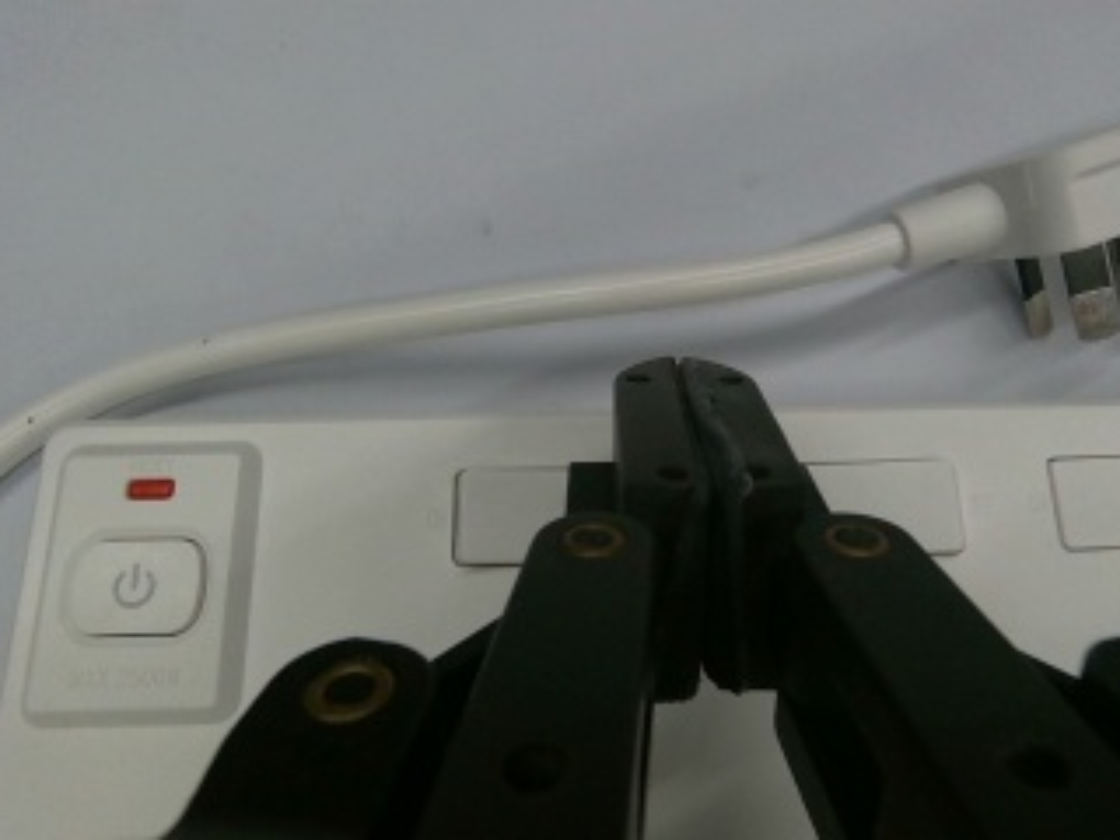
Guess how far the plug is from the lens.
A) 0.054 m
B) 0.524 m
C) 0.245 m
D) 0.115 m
D
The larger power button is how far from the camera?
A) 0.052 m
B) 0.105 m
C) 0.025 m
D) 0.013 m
B
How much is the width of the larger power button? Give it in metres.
0.018 m
